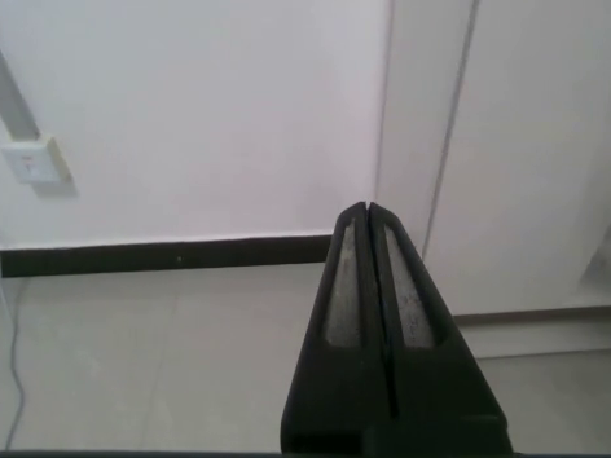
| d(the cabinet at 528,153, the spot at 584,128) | 2 inches |
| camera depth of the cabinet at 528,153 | 15 inches |
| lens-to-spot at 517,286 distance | 20 inches |
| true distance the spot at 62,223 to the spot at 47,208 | 1 inch |
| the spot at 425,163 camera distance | 16 inches |
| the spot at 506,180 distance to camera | 16 inches |
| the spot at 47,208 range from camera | 25 inches |
